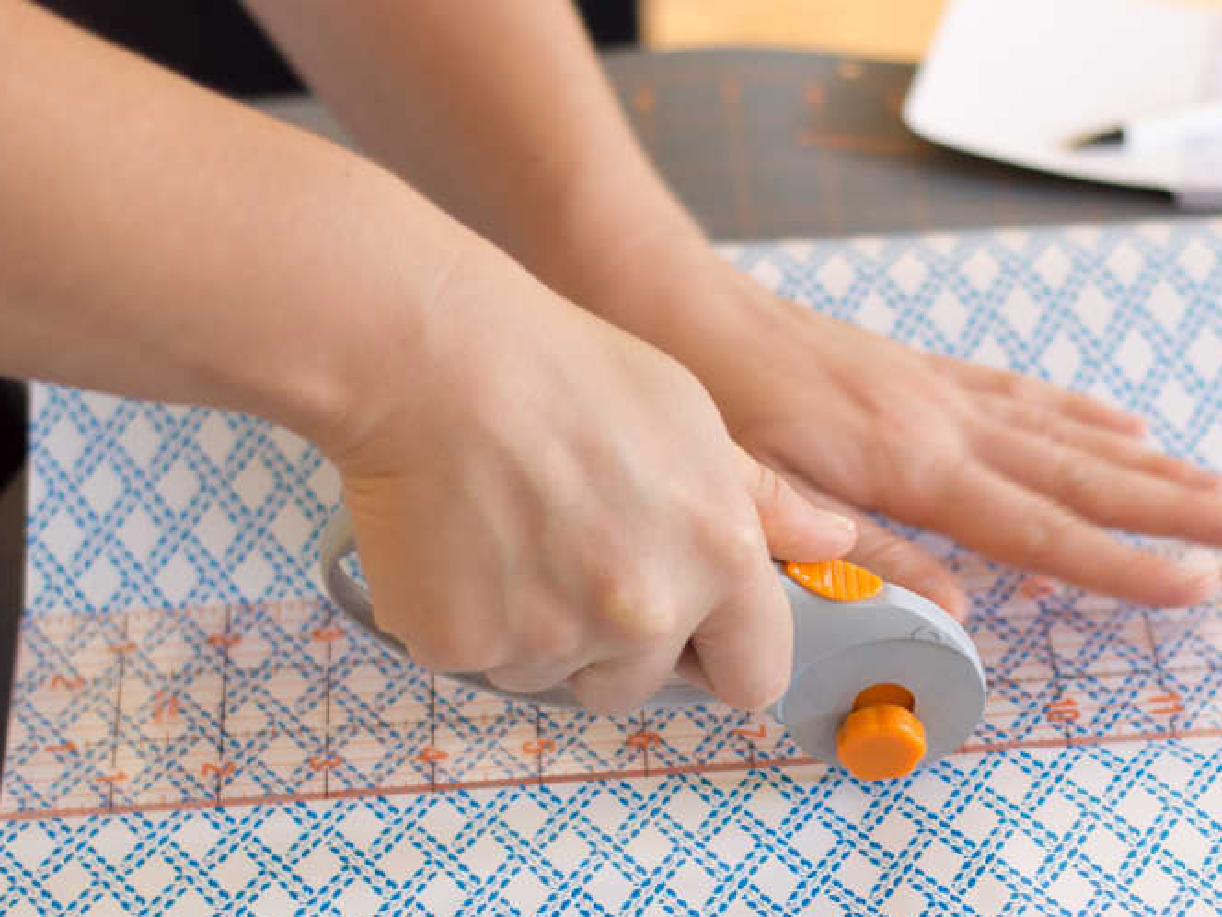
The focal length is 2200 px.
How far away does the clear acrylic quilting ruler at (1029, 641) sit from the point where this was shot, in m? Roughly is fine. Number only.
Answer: 0.57
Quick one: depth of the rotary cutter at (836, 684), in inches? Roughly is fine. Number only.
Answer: 20
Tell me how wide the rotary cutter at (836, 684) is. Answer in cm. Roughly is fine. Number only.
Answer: 4
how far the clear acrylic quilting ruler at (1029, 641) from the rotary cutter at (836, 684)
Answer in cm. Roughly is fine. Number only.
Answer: 7
